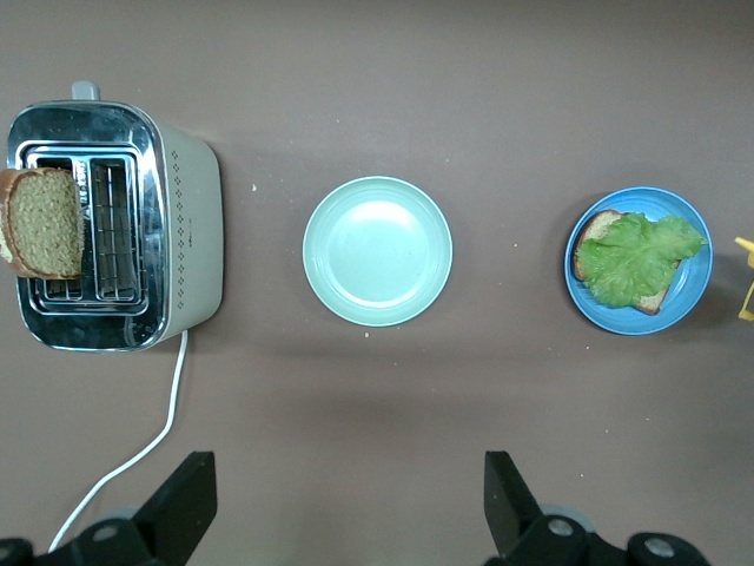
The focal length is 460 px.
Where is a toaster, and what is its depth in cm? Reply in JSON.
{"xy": [147, 177], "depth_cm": 44.4}
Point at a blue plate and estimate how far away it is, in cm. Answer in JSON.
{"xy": [657, 203], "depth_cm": 60.9}
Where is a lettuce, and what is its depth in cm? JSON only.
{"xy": [629, 264], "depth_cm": 59.4}
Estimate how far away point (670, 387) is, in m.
0.649
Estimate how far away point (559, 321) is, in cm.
63.9
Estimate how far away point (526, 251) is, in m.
0.628
